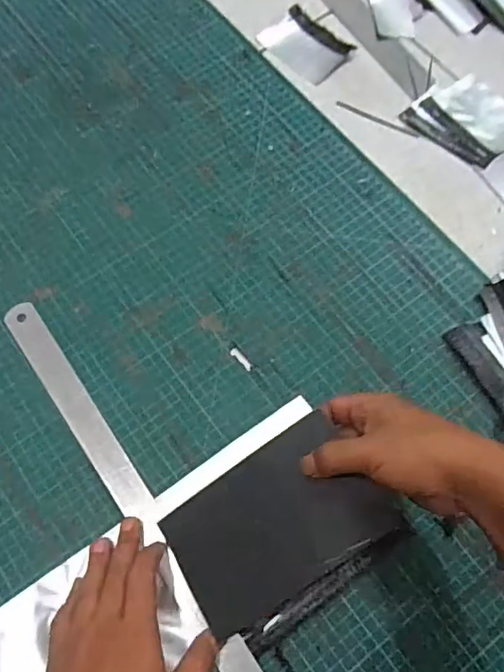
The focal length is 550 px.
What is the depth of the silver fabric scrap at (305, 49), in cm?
61.9
